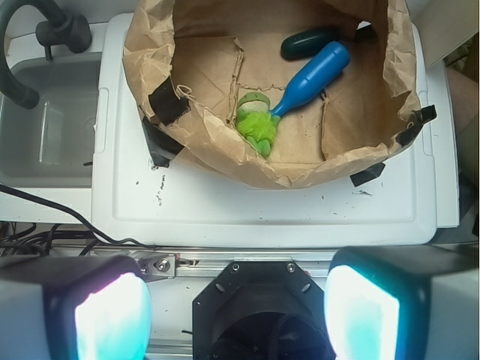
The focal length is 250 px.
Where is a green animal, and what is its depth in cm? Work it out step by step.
Pixel: (256, 119)
Edge pixels: (239, 100), (275, 137)
Size in the image = √((275 - 239)² + (137 - 100)²) = 52 px
True size ≈ 5.6 cm
Distance from the camera = focal length · true size / size in the image = 250 · 5.6 / 52 = 26.9 cm
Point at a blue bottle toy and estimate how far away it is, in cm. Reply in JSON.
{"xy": [311, 76], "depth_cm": 26.8}
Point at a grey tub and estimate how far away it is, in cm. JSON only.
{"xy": [44, 127], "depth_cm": 39.0}
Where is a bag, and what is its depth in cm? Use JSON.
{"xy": [224, 154], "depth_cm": 17.5}
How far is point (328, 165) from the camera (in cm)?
16.4
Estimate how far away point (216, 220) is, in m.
0.29
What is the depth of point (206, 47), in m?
0.30
